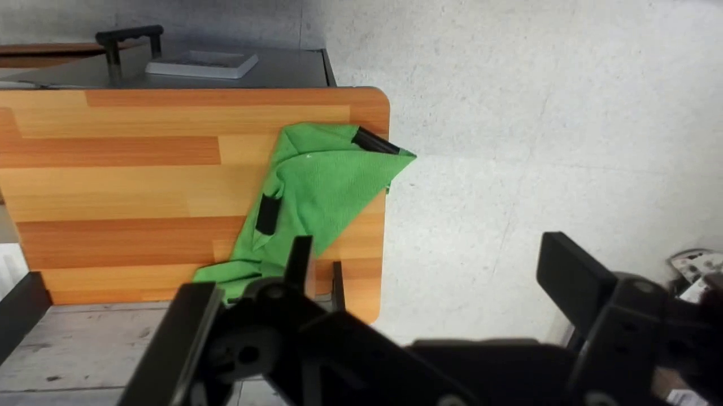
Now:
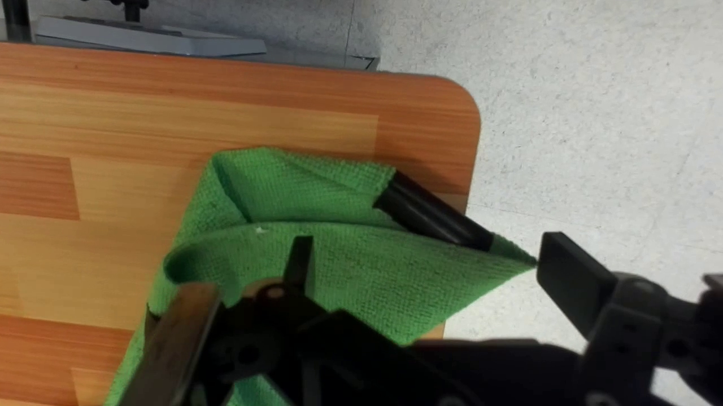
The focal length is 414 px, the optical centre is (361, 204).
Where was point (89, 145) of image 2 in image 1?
[225, 129]
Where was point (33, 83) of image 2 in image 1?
[201, 104]
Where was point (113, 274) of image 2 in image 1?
[235, 188]
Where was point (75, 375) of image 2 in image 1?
[214, 244]
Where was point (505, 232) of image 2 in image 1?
[431, 168]
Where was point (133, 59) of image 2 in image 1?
[246, 90]
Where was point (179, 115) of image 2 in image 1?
[267, 112]
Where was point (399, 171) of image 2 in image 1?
[360, 126]
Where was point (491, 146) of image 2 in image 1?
[414, 107]
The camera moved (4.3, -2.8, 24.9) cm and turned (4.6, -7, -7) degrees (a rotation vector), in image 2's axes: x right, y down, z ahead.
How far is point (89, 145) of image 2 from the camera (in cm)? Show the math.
Same point in image 1: (225, 129)
Lens distortion: small
With the camera's turn undone = (225, 129) rotated by (-4.6, 7, 7) degrees = (288, 152)
Disparity in x = 288 - 89 = 199 px
Pixels from centre = 288 - 361 = -73 px
Depth = (focal length · move right - pixels from centre · move ahead) / disparity = (414 · 4.3 - (-73) · 24.9) / 199 = (1780.2 - (-1817.7)) / 199 = 3597.9 / 199 = 18.1 cm
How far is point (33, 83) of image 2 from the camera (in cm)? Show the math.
Same point in image 1: (201, 104)
Lens distortion: small
With the camera's turn undone = (201, 104) rotated by (-4.6, 7, 7) degrees = (269, 127)
Disparity in x = 269 - 33 = 236 px
Pixels from centre = 269 - 361 = -92 px
Depth = (focal length · move right - pixels from centre · move ahead) / disparity = (414 · 4.3 - (-92) · 24.9) / 236 = (1780.2 - (-2290.8)) / 236 = 4071 / 236 = 17.2 cm
